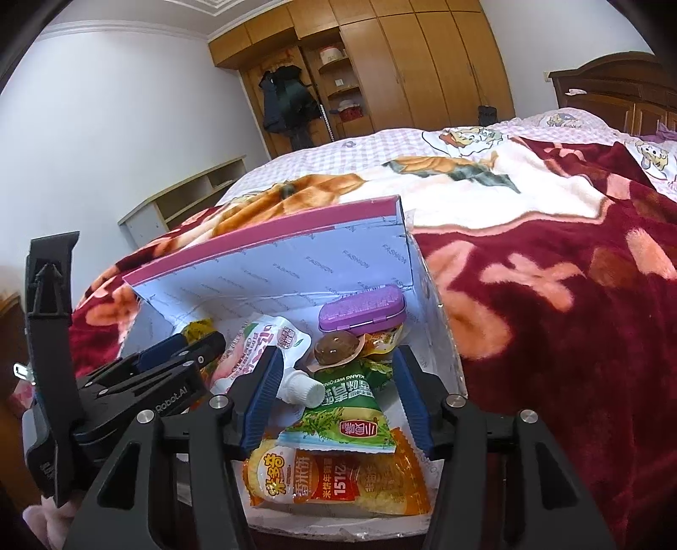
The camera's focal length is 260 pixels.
Query: From where this photo was taken, how far away is the brown egg snack at (337, 345) (centimeters)? Tell me briefly.
Result: Around 14 centimetres.
Query: camera to the green packet at (347, 406) distance pls
[centimeters] Answer in a sentence.
Result: The green packet at (347, 406) sits about 11 centimetres away.
Query: Is the orange rice-cracker packet at (334, 478) farther from the camera than the red floral blanket at (550, 317), or is it the other way around? Answer in a sentence.
Result: It's the red floral blanket.
Query: What's the camera depth reading for the box lid at (271, 262) (centimeters)? Answer in a sentence.
Result: The box lid at (271, 262) sits about 19 centimetres away.
Query: Let me know the depth of the purple case at (362, 309). [centimeters] Tell me briefly.
Result: Roughly 16 centimetres from the viewpoint.
Query: The spot at (414, 220) — depth (centimeters)? Answer in a sentence.
Result: It's roughly 34 centimetres from the lens.
Query: Find the depth of the spot at (325, 81). [centimeters] Tell me briefly.
Result: 245 centimetres.
